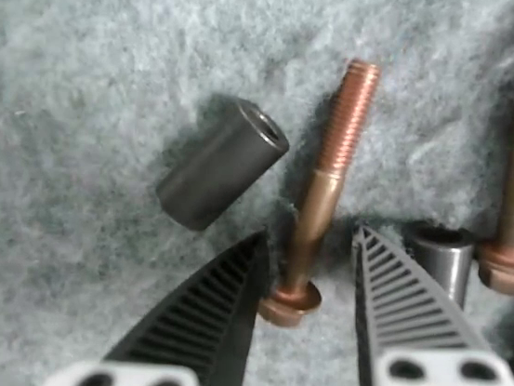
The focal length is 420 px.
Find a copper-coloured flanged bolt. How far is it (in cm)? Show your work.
Location: (296, 298)
Edges: (282, 325), (377, 67)
Size in pixels = √((377 − 282)² + (325 − 67)²) = 275 px
Actual size ≈ 7.2 cm
Distance from the camera = focal length × actual size / size in pixels = 420 × 7.2 / 275 = 11.0 cm
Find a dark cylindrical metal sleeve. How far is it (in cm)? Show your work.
Location: (248, 143)
Edges: (170, 216), (268, 117)
Size in pixels = √((268 − 170)² + (216 − 117)²) = 139 px
Actual size ≈ 3.6 cm
Distance from the camera = focal length × actual size / size in pixels = 420 × 3.6 / 139 = 10.9 cm
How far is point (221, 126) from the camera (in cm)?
10.3
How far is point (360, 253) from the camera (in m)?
0.108
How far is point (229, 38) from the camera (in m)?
0.106
